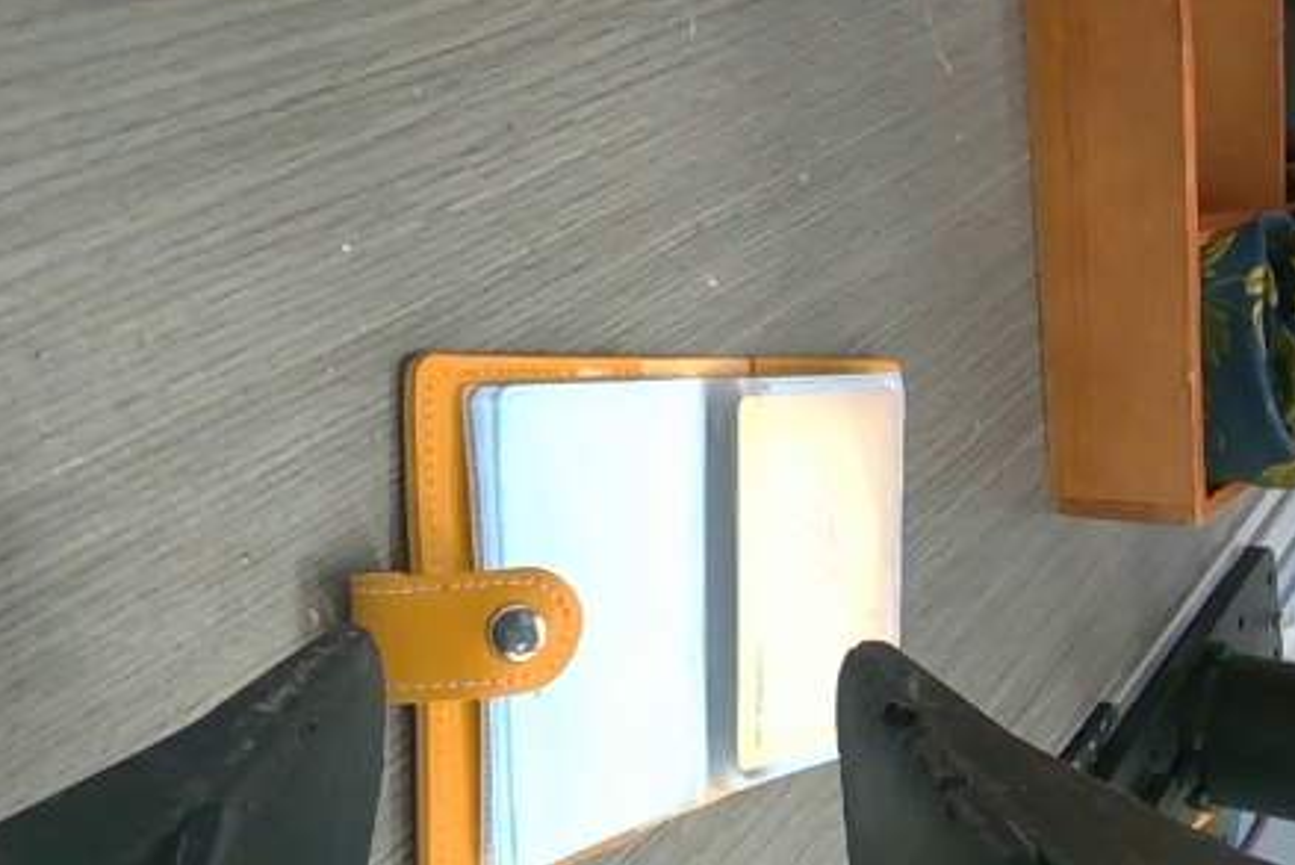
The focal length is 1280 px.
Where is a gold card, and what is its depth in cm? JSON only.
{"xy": [821, 438], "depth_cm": 29.7}
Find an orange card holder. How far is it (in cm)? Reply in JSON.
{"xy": [429, 609], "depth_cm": 21.3}
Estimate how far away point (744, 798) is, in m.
0.314
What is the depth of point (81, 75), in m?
0.184
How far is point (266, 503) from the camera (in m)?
0.212
